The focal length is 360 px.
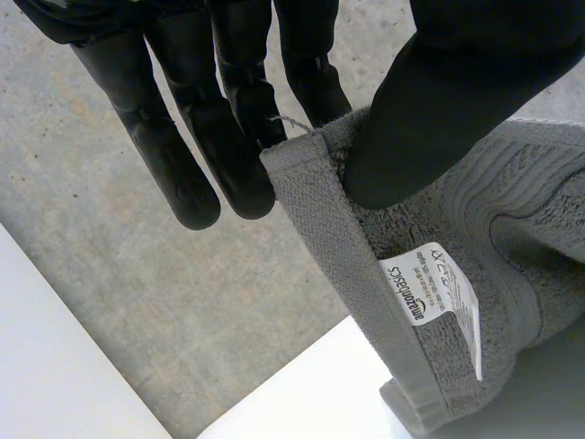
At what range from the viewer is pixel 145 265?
0.635 metres

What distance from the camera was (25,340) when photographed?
49.5cm

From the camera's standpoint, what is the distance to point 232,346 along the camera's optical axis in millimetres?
651

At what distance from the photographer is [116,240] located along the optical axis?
629mm

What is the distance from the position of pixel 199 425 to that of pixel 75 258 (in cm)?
37.1

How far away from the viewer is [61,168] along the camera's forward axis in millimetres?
620

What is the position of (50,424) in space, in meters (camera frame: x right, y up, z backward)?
(-0.300, -0.250, -0.441)

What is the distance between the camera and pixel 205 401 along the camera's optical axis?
0.645 metres

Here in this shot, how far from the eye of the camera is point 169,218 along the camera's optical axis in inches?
25.15

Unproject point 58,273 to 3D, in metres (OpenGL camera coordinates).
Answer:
(-0.409, -0.088, -0.618)

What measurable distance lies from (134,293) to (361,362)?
0.406 metres

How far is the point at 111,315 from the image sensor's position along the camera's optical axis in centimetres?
62.8

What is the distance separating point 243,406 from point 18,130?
2.020 feet

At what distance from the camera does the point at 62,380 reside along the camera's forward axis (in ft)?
1.646

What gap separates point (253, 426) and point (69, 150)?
550 mm

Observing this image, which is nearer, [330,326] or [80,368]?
[80,368]

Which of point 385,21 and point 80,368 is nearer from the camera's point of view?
point 80,368

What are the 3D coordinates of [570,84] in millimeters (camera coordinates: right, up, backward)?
(566, 282, -726)

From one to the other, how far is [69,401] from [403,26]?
83.7cm

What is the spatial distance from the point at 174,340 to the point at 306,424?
0.306m
